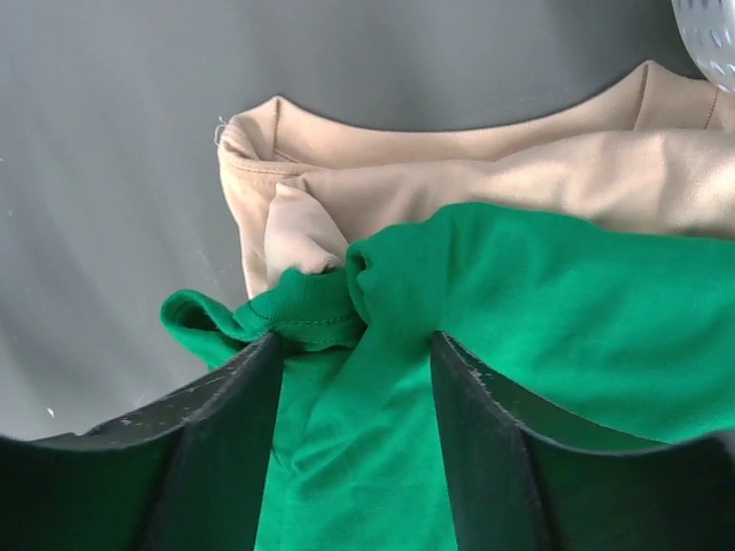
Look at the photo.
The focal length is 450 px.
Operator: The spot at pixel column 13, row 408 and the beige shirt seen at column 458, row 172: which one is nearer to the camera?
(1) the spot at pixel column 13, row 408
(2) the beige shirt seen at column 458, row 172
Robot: 2
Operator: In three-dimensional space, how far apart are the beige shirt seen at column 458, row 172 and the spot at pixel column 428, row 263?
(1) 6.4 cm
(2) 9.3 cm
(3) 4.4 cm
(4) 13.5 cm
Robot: 3
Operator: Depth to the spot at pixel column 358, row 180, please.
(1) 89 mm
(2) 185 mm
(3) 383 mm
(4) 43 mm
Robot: 2
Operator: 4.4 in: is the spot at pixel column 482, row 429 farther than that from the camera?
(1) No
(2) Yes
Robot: 1
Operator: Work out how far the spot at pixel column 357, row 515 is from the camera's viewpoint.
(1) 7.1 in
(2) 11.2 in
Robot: 1
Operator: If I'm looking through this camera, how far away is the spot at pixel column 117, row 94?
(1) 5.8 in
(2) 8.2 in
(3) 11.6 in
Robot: 2
